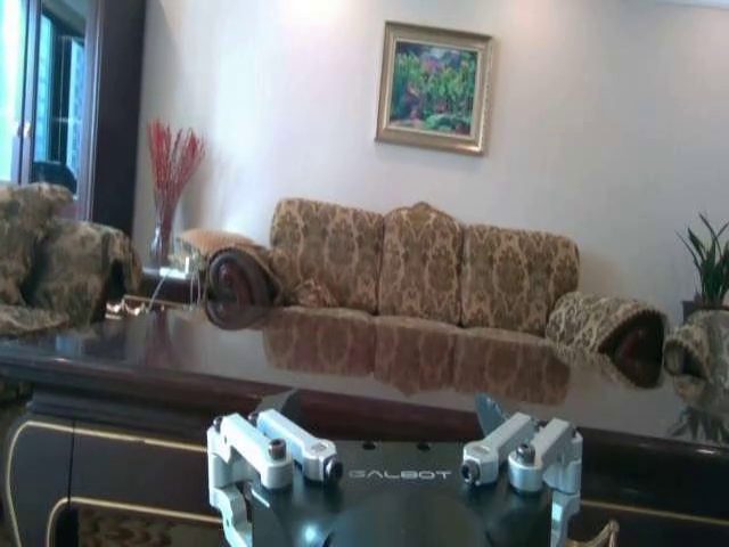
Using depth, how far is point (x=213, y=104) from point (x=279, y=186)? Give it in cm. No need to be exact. 69 centimetres
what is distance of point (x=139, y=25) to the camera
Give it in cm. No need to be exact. 272 centimetres
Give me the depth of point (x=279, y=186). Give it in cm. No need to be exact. 277 centimetres
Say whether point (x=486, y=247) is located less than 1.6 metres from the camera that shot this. No
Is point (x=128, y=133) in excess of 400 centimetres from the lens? No
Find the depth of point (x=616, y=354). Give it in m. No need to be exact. 1.77 metres
